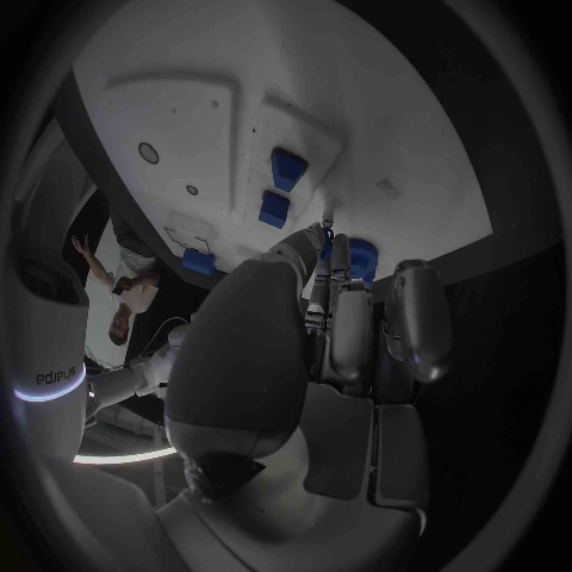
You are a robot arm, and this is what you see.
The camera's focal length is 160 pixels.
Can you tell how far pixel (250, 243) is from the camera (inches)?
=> approximately 8.7 inches
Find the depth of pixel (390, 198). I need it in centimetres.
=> approximately 10.4 centimetres
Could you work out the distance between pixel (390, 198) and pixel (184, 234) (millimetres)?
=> approximately 238 millimetres
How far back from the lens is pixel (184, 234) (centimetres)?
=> approximately 19.1 centimetres
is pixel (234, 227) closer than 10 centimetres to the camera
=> no
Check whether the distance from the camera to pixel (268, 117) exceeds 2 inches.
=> yes
